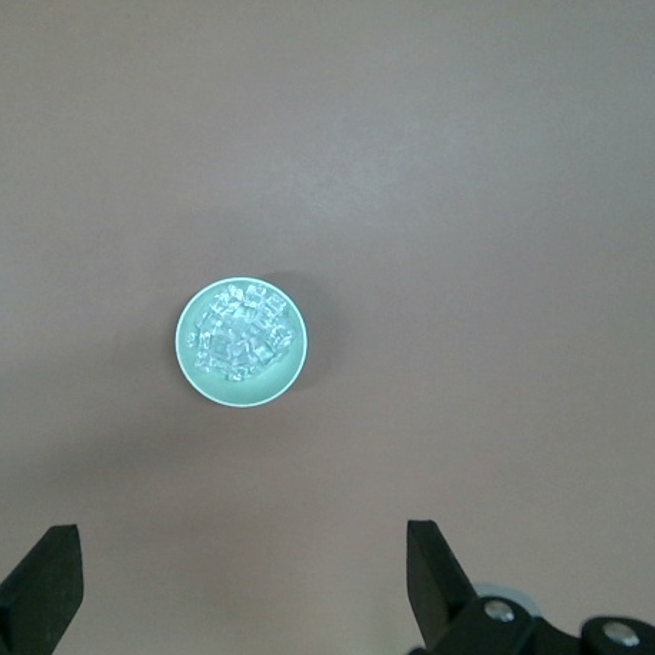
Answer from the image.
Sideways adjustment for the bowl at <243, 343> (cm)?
Left by 2.5 cm
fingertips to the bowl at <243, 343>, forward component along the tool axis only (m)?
0.435 m
